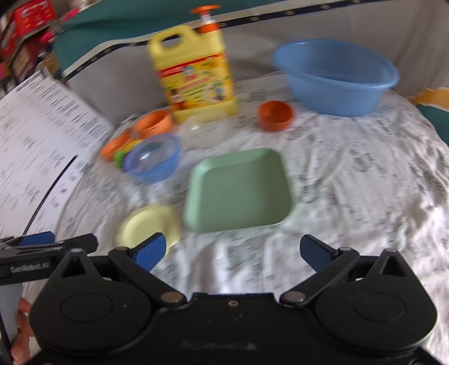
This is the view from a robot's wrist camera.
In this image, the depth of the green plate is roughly 297 millimetres.
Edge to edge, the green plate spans 146 millimetres.
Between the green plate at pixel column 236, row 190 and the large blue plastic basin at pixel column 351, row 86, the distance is 250 millimetres.
